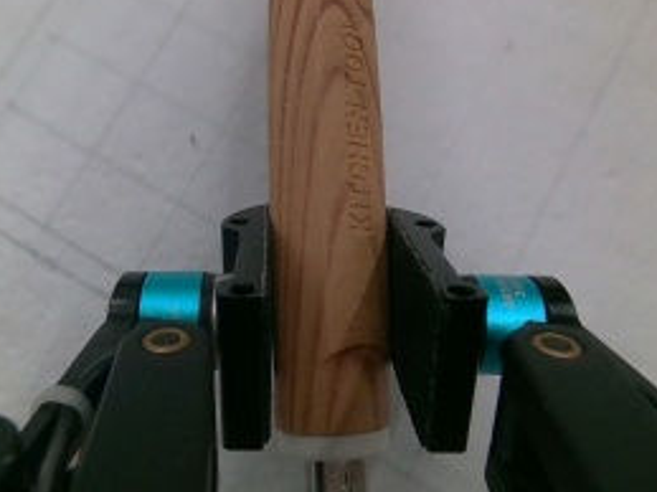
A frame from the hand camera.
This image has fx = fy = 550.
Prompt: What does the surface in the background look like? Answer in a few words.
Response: Whitish surface with faint lines

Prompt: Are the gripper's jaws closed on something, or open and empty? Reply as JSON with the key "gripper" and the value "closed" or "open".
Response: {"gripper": "closed"}

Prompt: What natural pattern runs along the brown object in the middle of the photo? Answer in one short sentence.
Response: It has a wood grain pattern of darker curving lines.

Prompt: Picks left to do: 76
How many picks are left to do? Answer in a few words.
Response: 76 picks

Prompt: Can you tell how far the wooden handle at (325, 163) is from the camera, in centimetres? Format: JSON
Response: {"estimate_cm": 8.3}

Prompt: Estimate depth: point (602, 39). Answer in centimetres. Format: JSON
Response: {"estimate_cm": 13.1}

